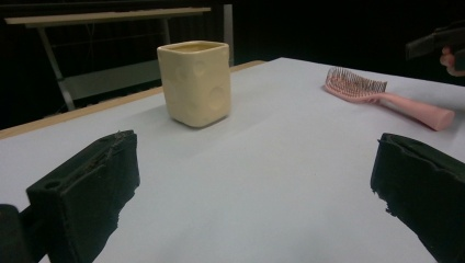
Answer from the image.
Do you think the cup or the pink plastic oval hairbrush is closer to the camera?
cup

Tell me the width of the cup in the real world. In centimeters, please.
9.8

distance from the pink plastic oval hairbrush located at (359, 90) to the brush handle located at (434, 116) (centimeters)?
13.6

